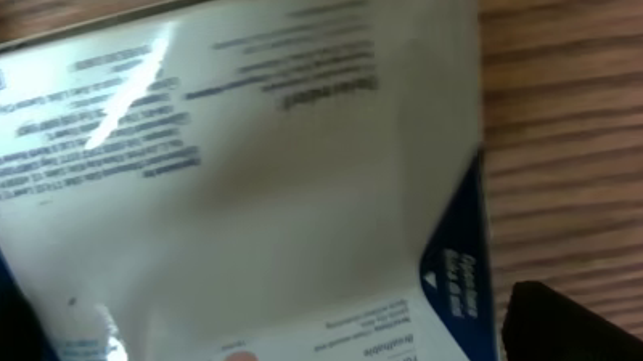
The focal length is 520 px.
> Calculate the tool-frame translation, excluding approach, that aligns the gripper with the white box at x=224, y=154. In mm, please. Format: JSON Use signs: + is left and down.
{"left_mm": 6, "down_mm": -34}
